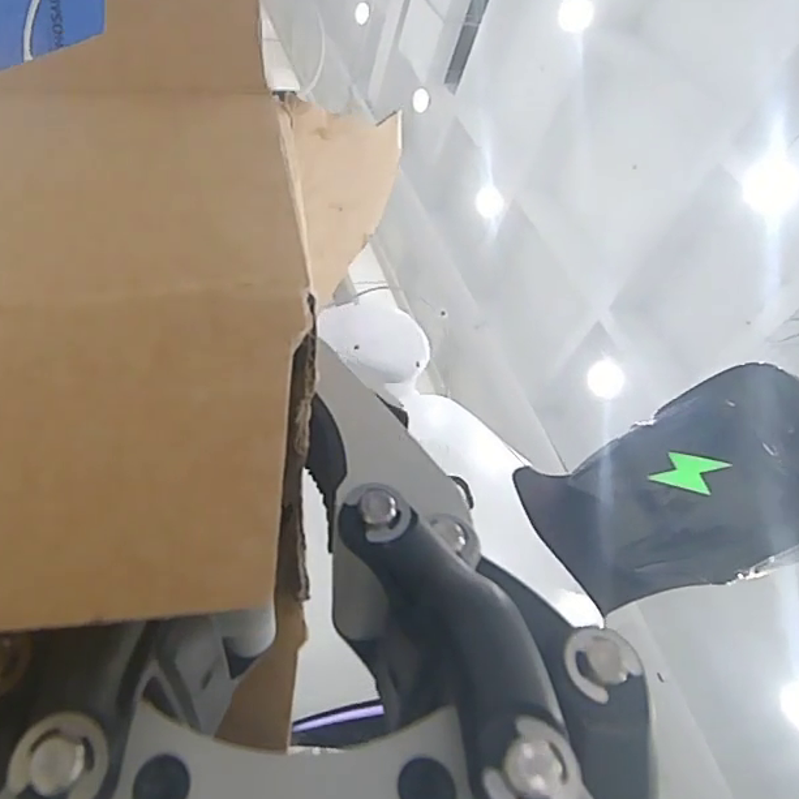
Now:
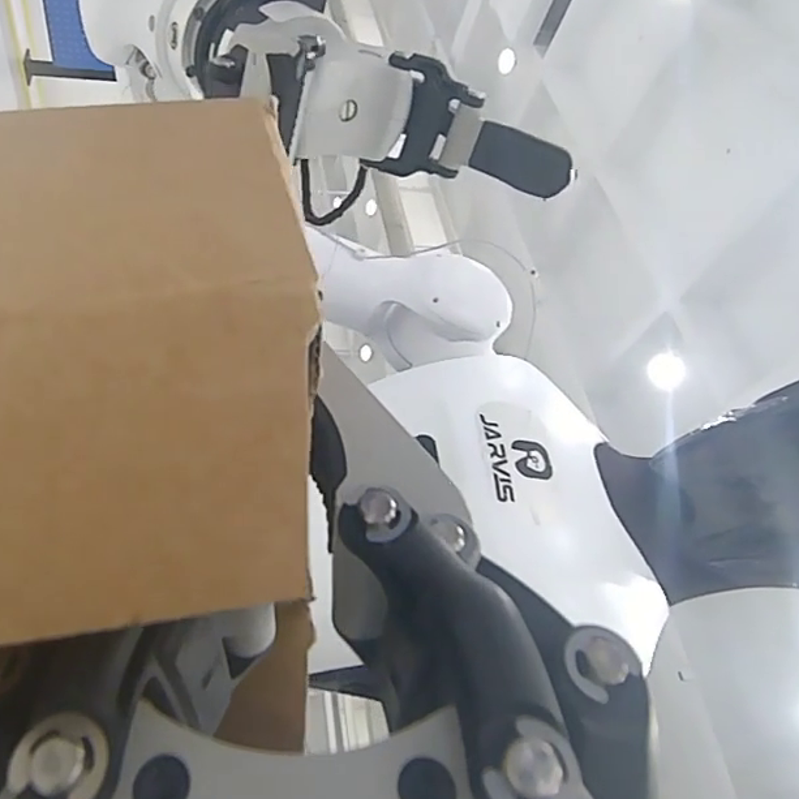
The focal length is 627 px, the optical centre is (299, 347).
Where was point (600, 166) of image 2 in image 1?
[519, 191]
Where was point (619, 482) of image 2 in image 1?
[540, 504]
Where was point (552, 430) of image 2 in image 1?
[472, 462]
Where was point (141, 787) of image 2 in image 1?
on the gripper
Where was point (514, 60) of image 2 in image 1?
[427, 99]
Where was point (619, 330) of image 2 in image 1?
[557, 344]
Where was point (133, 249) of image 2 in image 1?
moved
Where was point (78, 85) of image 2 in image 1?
hidden
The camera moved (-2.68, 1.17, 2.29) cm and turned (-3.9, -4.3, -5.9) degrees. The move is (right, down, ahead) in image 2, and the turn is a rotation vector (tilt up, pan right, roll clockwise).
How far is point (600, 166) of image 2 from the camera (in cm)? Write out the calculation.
Same point in image 1: (519, 191)
Lens distortion: small
Corrected for the turn = (519, 191) rotated by (3.9, 4.3, 5.9) degrees = (596, 167)
Parallax in x = 596 − 600 = -4 px, too small to triangulate
Estimated depth ≈ 499.8 cm
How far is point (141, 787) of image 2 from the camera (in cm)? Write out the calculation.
Same point in image 1: it moves with the camera, so can't triangulate
Estimated depth ≈ 5.9 cm
